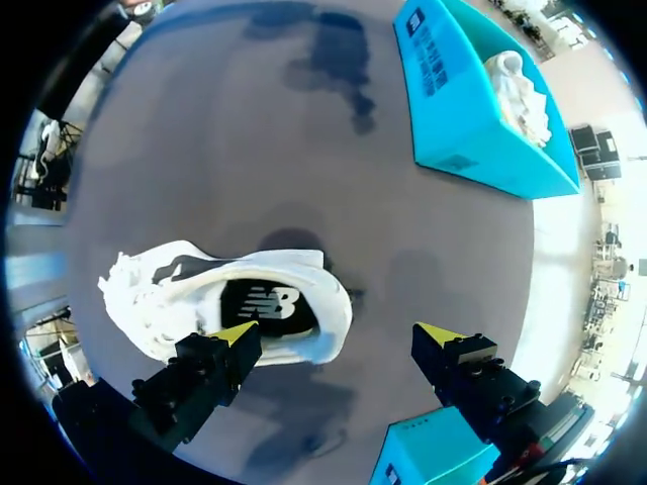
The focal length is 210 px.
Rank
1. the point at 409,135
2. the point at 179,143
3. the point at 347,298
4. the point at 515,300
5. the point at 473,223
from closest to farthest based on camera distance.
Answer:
the point at 347,298, the point at 179,143, the point at 409,135, the point at 473,223, the point at 515,300

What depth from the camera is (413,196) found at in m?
0.248

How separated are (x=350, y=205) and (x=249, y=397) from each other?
28.3 cm

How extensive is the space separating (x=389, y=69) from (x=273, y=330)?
38.6cm

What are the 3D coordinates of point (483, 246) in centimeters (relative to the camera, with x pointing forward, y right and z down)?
(27.6, 22.8, -0.4)

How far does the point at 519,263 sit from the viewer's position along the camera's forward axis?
0.990ft

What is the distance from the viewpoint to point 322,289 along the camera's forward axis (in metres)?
0.138

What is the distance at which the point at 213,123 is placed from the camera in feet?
0.645

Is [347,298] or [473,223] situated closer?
[347,298]

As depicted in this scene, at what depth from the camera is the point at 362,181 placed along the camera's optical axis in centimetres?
23.5

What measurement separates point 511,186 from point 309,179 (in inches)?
12.36

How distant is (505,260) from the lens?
0.291m

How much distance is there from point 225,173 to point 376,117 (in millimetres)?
198

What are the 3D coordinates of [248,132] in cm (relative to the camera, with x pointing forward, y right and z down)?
(20.7, -10.5, -13.5)

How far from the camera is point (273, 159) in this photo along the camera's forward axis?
215mm

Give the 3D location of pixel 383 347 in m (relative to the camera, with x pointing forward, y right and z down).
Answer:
(0.248, 0.059, 0.127)

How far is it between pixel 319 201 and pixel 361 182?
0.174 ft

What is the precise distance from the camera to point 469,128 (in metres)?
0.146

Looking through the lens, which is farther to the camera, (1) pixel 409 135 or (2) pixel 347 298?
(1) pixel 409 135

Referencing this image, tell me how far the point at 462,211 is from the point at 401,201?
0.103 metres

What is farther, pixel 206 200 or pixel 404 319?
pixel 404 319

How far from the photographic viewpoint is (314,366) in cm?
23.3

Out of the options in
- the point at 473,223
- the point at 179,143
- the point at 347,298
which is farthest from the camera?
the point at 473,223
